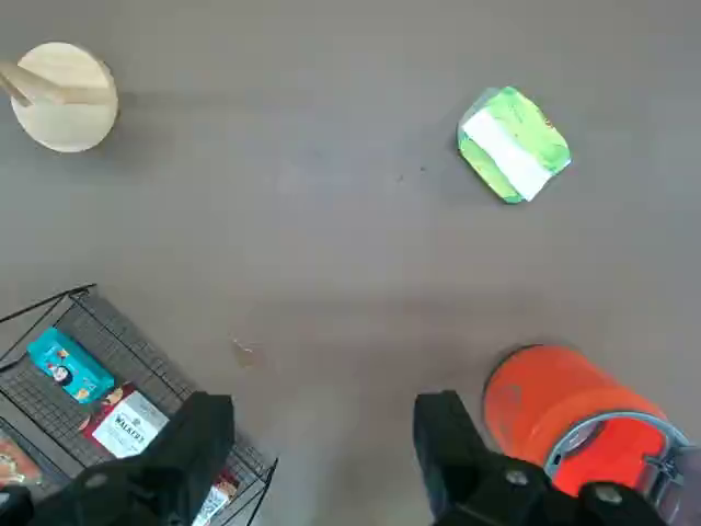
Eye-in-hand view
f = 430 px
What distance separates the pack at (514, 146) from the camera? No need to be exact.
552 mm.
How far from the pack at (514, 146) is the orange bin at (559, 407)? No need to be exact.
327 mm.
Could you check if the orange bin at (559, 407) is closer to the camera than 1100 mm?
Yes.
